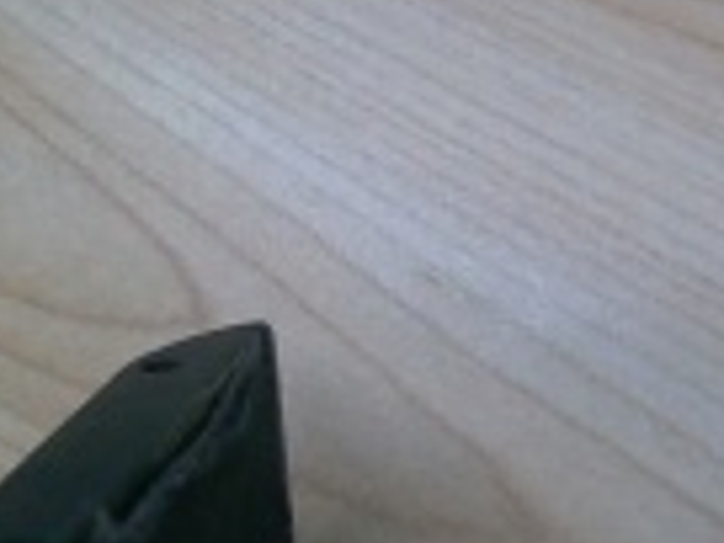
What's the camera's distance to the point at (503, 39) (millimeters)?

152 millimeters

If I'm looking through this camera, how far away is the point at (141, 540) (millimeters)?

73 millimeters

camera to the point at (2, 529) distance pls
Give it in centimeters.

7 centimeters

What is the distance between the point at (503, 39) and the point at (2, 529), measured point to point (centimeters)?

10 centimeters

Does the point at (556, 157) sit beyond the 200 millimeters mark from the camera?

No

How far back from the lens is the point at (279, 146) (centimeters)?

15 centimeters

